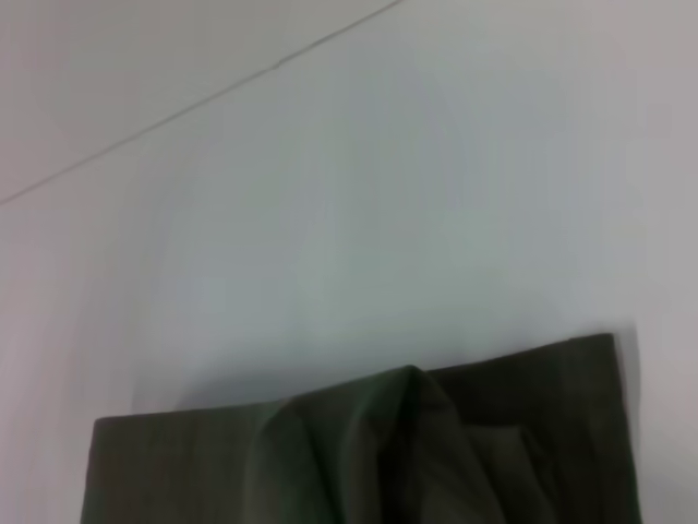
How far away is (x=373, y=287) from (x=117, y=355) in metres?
0.193

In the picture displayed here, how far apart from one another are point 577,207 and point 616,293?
3.6 cm

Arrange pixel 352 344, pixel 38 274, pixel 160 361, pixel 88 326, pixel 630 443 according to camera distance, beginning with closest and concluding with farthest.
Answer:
1. pixel 630 443
2. pixel 352 344
3. pixel 160 361
4. pixel 88 326
5. pixel 38 274

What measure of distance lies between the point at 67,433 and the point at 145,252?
0.405ft

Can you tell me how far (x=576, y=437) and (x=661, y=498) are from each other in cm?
3.0

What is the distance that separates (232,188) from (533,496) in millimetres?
239

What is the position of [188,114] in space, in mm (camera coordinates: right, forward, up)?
(-107, 425, 96)

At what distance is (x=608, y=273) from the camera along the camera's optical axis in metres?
0.235

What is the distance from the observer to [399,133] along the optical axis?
1.022ft

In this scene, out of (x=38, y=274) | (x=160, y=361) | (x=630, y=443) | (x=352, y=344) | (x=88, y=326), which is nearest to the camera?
(x=630, y=443)

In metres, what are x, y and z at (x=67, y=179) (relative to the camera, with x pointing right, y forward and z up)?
(-0.218, 0.504, 0.064)

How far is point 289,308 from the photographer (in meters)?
0.326

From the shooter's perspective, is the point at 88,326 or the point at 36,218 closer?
the point at 88,326

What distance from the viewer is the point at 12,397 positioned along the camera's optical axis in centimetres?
47.1

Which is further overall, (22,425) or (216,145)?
(22,425)

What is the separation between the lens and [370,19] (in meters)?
0.344

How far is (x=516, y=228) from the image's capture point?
261 millimetres

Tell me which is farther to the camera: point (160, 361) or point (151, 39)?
point (151, 39)

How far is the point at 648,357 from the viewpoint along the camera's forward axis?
8.64 inches

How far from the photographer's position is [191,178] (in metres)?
0.406

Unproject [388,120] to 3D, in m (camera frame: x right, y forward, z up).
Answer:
(0.016, 0.318, 0.069)

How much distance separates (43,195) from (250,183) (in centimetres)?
24.0

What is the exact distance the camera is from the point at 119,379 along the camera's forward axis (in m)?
0.397
